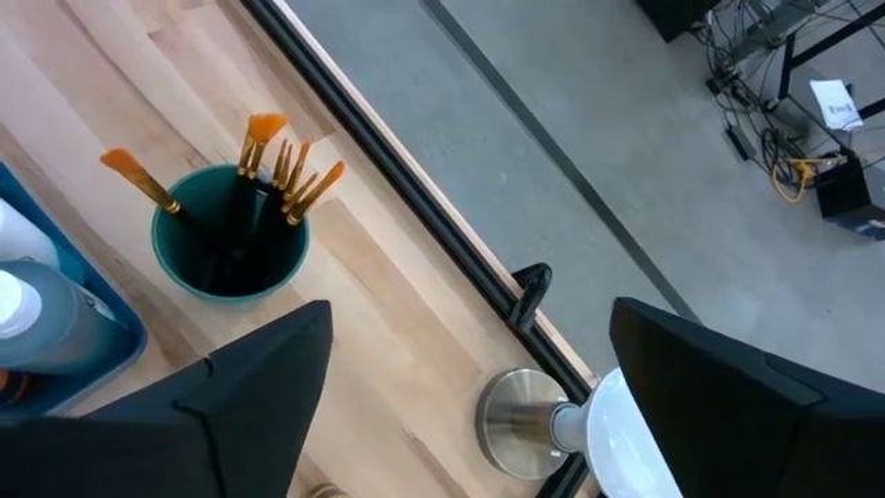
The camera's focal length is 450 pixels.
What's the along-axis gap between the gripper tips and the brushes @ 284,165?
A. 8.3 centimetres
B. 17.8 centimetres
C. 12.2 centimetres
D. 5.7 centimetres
B
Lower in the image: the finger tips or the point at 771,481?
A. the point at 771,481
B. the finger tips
A
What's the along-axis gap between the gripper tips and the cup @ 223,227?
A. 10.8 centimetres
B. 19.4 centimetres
B
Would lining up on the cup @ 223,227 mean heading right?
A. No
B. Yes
A
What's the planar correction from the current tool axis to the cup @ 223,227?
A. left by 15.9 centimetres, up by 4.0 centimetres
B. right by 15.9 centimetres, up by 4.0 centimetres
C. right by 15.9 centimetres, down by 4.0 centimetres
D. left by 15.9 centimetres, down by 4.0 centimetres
D
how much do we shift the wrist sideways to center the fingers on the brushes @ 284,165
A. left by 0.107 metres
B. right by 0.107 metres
A
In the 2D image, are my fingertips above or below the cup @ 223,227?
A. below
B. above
A
